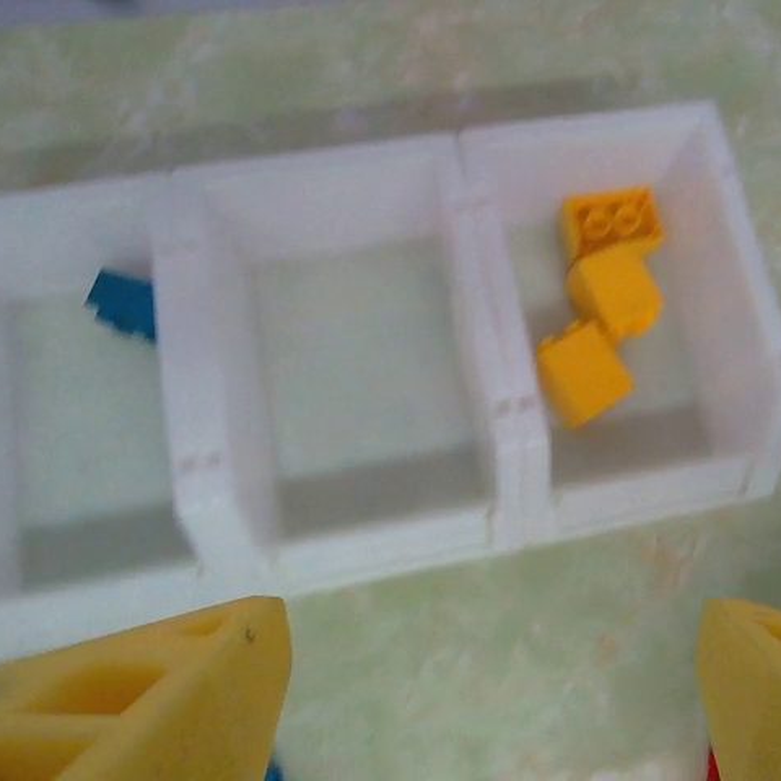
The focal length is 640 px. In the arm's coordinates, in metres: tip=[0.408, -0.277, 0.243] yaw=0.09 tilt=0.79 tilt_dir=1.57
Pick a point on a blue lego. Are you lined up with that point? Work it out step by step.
Blue lego: at (121, 301)
Spot straight below the gripper: (449, 577)
Offset right in the picture: about -0.158 m
Offset up in the picture: about 0.121 m
Picture right, in the arm's axes = (cos(yaw), sin(yaw)) = (cos(0.09), sin(0.09)) = (0.996, 0.090)
Picture up, in the arm's axes = (-sin(yaw), cos(yaw)) = (-0.090, 0.996)
Move = offset right * picture right + offset up * picture up = -0.158 * (0.996, 0.090) + 0.121 * (-0.090, 0.996) = (-0.168, 0.106) m
Goal = tip + move = (0.408, -0.277) + (-0.168, 0.106) = (0.240, -0.171) m
Length of the move = sqrt((-0.168)^2 + 0.106^2) = 0.199 m
Lined up (within 0.02 m)? 0.199 >= 0.02, so no
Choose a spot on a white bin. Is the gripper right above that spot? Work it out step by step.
White bin: at (700, 438)
Spot straight below the gripper: (449, 577)
Offset right in the picture: about 0.129 m
Offset up in the picture: about 0.072 m
Picture right, in the arm's axes = (cos(yaw), sin(yaw)) = (cos(0.09), sin(0.09)) = (0.996, 0.090)
Picture up, in the arm's axes = (-sin(yaw), cos(yaw)) = (-0.090, 0.996)
Move = offset right * picture right + offset up * picture up = 0.129 * (0.996, 0.090) + 0.072 * (-0.090, 0.996) = (0.122, 0.083) m
Goal = tip + move = (0.408, -0.277) + (0.122, 0.083) = (0.530, -0.194) m
Length of the move = sqrt(0.122^2 + 0.083^2) = 0.148 m
Lined up (within 0.02 m)? 0.148 >= 0.02, so no
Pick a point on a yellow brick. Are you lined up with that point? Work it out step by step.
Yellow brick: at (584, 378)
Spot straight below the gripper: (449, 577)
Offset right in the picture: about 0.059 m
Offset up in the picture: about 0.091 m
Picture right, in the arm's axes = (cos(yaw), sin(yaw)) = (cos(0.09), sin(0.09)) = (0.996, 0.090)
Picture up, in the arm's axes = (-sin(yaw), cos(yaw)) = (-0.090, 0.996)
Move = offset right * picture right + offset up * picture up = 0.059 * (0.996, 0.090) + 0.091 * (-0.090, 0.996) = (0.051, 0.096) m
Goal = tip + move = (0.408, -0.277) + (0.051, 0.096) = (0.459, -0.181) m
Length of the move = sqrt(0.051^2 + 0.096^2) = 0.109 m
Lined up (within 0.02 m)? 0.109 >= 0.02, so no
